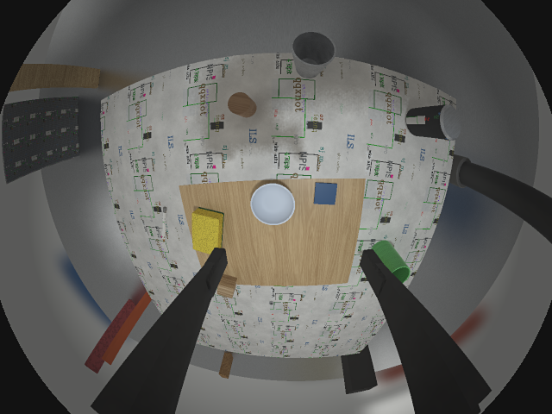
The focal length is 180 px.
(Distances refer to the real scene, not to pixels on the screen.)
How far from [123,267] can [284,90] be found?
2.491 metres

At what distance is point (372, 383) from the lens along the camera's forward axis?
1136 mm

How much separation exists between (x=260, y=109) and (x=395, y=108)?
29.3cm

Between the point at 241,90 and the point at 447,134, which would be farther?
the point at 241,90

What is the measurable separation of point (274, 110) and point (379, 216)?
336mm

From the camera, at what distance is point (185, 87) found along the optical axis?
0.305m

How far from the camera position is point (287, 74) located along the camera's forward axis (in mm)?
291

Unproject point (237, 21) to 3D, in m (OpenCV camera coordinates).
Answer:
(-0.241, -1.168, 0.688)

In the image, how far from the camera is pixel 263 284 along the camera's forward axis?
19.35 inches

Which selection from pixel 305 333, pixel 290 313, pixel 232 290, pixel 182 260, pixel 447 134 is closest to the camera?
pixel 447 134

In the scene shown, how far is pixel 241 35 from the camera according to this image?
2.421 feet

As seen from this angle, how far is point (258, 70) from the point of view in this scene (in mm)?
290

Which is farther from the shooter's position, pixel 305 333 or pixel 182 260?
pixel 305 333

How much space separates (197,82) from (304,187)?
1.096 ft

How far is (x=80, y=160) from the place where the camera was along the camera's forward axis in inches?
43.15

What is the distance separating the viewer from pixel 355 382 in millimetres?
1202

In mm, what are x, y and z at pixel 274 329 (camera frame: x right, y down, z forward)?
(-5, 480, 595)
